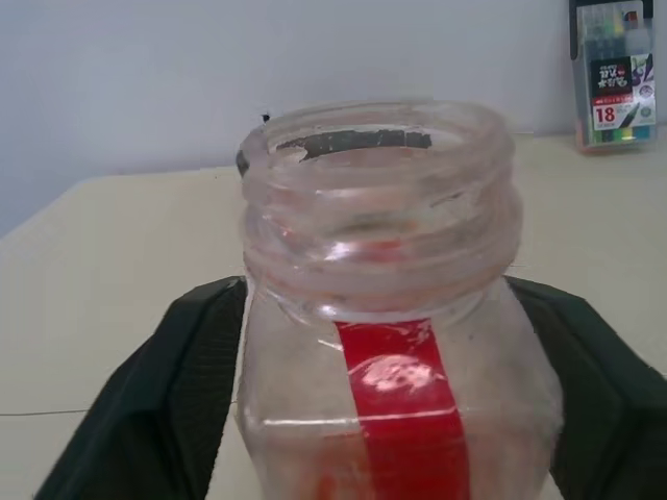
**Question:** Which one is closer up, the spot at pixel <597, 68> or the spot at pixel <194, 315>?
**Answer:** spot at pixel <194, 315>

**Question:** Which is more close to camera, the spot at pixel <594, 71> or the spot at pixel <540, 322>?
**Answer:** spot at pixel <540, 322>

**Question:** Along the viewing direction, how far away is the spot at pixel <16, 236>, in centimetres? Leave out the unit.
**Answer:** 43.6

**Question:** Which has more distance from the camera: the spot at pixel <622, 88> or the spot at pixel <215, 285>?
**Answer:** spot at pixel <622, 88>

**Question:** Estimate the distance that separates the spot at pixel <194, 315> and the spot at pixel <215, 285>. I need it in centimetres. Leave out the unit.
**Answer:** 1.3

**Question:** I'd like to know the distance between the spot at pixel <597, 68> and the spot at pixel <594, 71>. I need it in centimetres. Leave out the unit.
**Answer:** 0.5

**Question:** Straight-line distance, the spot at pixel <16, 236> to the spot at pixel <540, 322>, in centimetres? Leave out the unit.
**Answer:** 52.3

